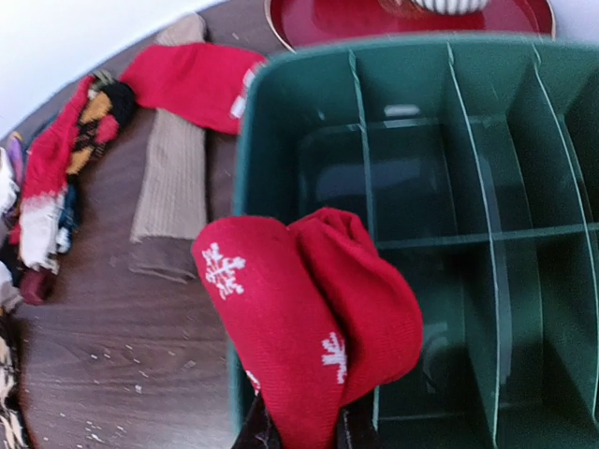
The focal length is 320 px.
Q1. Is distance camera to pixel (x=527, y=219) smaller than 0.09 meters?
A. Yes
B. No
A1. B. No

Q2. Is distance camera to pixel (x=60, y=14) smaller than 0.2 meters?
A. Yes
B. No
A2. B. No

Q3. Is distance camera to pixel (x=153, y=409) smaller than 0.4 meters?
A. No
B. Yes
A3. B. Yes

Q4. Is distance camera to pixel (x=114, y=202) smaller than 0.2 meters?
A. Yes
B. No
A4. B. No

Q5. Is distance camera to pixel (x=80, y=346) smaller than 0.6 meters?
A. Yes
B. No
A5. A. Yes

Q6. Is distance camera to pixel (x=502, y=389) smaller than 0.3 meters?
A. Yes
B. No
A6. A. Yes

